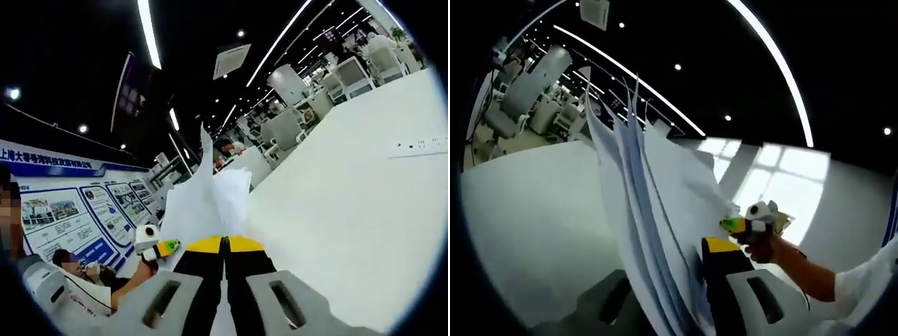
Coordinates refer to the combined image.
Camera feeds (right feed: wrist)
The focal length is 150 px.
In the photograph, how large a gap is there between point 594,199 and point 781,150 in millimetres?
3416

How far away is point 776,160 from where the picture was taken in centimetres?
277.3

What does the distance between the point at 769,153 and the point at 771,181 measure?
706mm

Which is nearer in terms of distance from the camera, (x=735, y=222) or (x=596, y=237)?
(x=596, y=237)

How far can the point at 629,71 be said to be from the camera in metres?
3.202

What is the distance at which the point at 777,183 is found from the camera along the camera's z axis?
8.267 feet

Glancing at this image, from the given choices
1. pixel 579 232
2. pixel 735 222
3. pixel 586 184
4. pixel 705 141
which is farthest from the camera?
pixel 705 141

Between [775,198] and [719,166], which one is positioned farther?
[719,166]

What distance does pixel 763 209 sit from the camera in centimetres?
31.4

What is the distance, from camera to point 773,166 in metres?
2.770

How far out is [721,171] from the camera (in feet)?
12.552

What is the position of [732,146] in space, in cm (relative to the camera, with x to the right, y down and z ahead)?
(127.5, -64.5, 403.7)

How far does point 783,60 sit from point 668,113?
494.4 cm

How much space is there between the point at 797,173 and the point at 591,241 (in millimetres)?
3066

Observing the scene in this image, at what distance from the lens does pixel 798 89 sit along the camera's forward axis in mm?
1229

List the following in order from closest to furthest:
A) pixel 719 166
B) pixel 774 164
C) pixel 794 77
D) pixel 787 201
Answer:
pixel 794 77, pixel 787 201, pixel 774 164, pixel 719 166

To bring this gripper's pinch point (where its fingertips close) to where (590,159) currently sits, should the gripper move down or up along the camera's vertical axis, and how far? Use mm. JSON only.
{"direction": "up", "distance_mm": 94}

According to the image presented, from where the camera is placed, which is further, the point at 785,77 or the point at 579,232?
the point at 785,77

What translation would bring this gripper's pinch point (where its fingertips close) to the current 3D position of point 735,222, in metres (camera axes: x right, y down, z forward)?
(0.091, 0.049, 0.127)

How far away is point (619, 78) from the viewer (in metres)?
4.234

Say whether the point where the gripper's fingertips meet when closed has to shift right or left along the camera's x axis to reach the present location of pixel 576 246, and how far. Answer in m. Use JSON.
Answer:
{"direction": "left", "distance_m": 0.142}

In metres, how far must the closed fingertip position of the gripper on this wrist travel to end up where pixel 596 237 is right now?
0.160

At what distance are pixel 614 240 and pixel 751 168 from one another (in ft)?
11.023

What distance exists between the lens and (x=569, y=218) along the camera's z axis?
0.549 ft

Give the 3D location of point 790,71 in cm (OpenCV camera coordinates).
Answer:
(118.1, -111.2, 108.3)

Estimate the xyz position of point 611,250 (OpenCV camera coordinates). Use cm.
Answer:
(-11.5, 12.4, 17.5)

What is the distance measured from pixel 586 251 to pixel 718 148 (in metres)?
4.485
